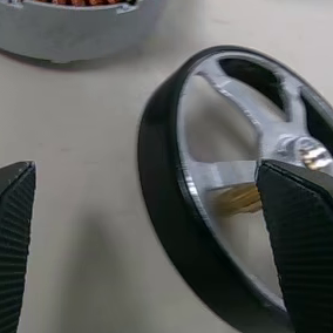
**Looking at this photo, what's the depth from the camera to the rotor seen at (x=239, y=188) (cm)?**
About 14.0 centimetres.

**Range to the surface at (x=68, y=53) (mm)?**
About 145 millimetres from the camera.

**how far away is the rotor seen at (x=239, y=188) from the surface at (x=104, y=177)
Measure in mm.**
I get 40 millimetres.

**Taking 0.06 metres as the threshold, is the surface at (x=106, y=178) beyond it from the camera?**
yes

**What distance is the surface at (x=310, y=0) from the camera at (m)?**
Its depth is about 0.219 metres.

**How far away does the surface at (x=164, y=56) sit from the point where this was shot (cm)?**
I'd estimate 17.3 centimetres.

